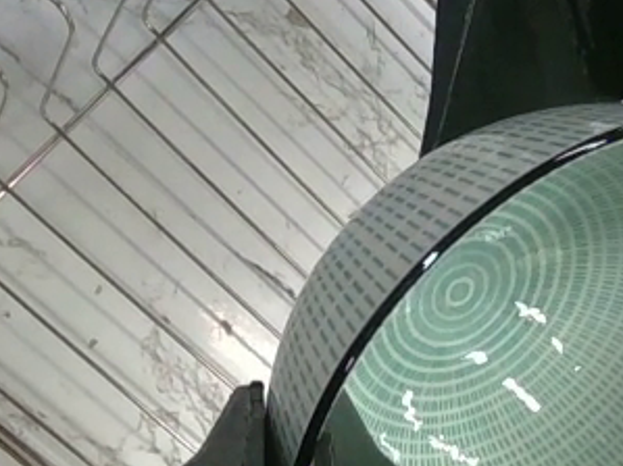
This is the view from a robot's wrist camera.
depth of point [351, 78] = 41.3cm.
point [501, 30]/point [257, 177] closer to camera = Point [501, 30].
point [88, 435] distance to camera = 33.6cm.
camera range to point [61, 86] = 35.8cm.
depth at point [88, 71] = 36.3cm.
